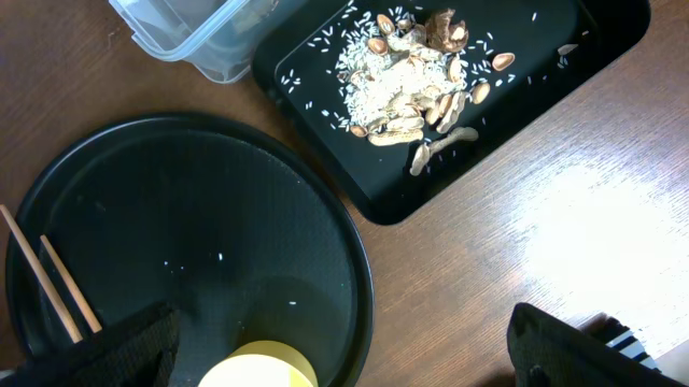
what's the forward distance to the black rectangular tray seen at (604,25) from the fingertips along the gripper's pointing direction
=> 25.4 cm
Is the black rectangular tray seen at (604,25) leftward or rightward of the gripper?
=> right
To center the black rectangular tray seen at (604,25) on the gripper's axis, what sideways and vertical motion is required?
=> right 22.0 cm, up 7.9 cm
